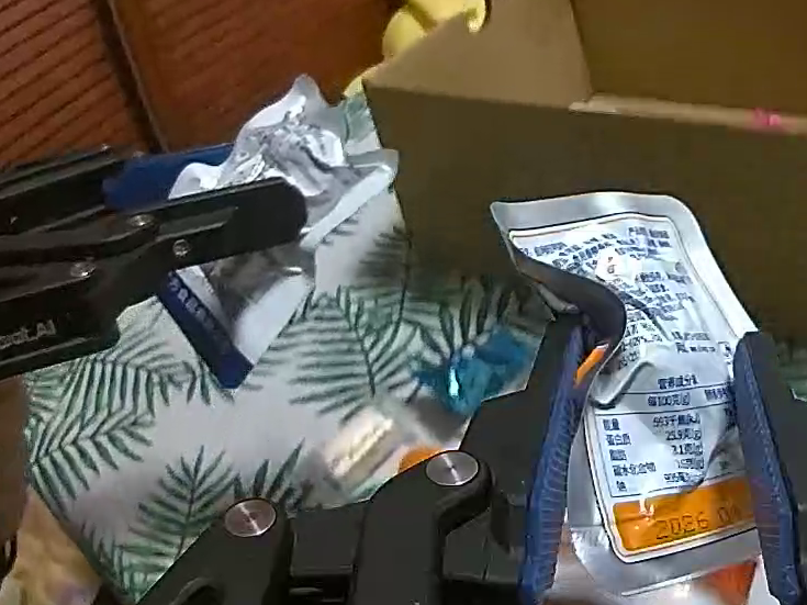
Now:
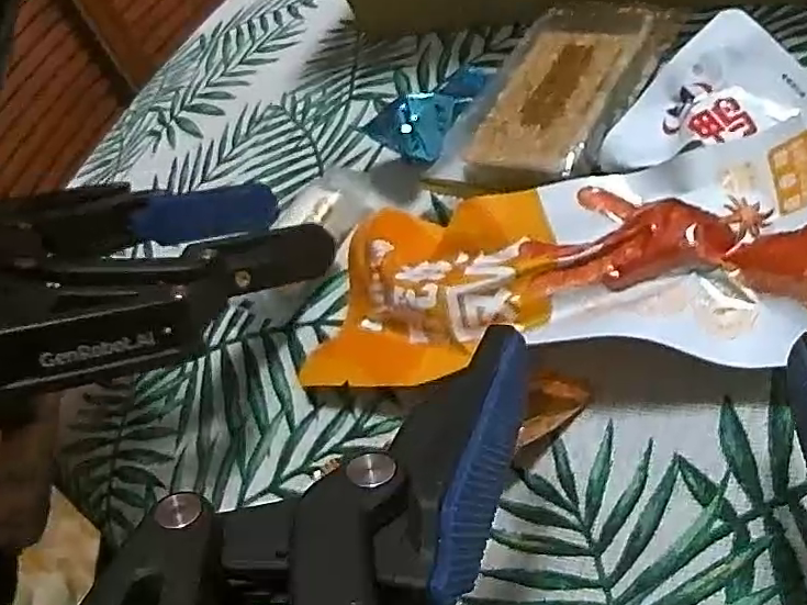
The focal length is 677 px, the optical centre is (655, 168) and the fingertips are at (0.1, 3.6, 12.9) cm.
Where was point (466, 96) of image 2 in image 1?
[500, 363]
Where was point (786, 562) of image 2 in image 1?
out of view
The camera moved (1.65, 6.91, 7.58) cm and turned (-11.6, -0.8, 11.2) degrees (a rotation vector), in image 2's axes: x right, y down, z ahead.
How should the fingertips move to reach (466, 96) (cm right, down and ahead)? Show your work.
Match in image 1: (500, 363)
Lens distortion: too large to triangulate
Depth by eye ≈ 24.9 cm
Right of the camera ≈ -7.2 cm
Down from the camera ≈ -2.7 cm
From the fingertips = (right, down, depth) − fingertips = (-7.2, -2.7, 24.9) − (0.1, 3.6, 12.9) = (-7.3, -6.3, 12.0) cm
Between the fingers? no
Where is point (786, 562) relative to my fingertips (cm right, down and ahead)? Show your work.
Match in image 1: out of view, so can't triangulate
Depth by eye ≈ 12.5 cm
Right of the camera ≈ 2.8 cm
Down from the camera ≈ 8.4 cm
From the fingertips = (right, down, depth) − fingertips = (2.8, 8.4, 12.5) − (0.1, 3.6, 12.9) = (2.7, 4.8, -0.4) cm
Between the fingers? no
